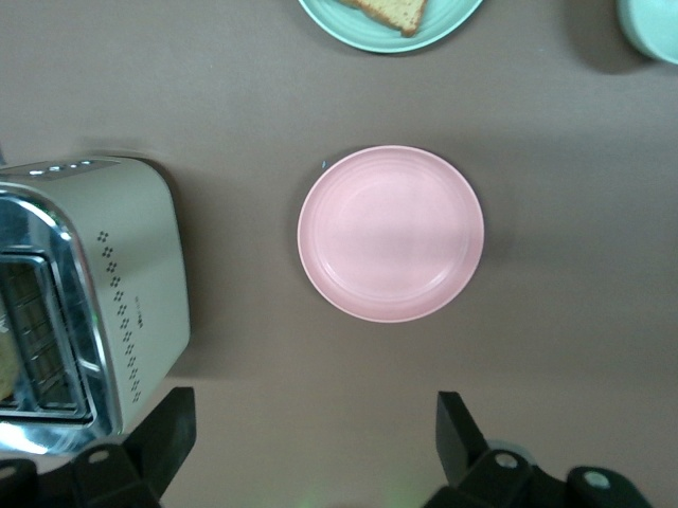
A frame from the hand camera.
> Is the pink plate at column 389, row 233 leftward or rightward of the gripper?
right
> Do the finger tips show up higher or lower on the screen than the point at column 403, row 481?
higher
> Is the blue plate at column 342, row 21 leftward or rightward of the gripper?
right
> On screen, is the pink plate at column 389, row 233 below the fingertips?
no
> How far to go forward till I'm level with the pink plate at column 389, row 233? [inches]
12 inches
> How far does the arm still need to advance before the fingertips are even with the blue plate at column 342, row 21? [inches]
9 inches
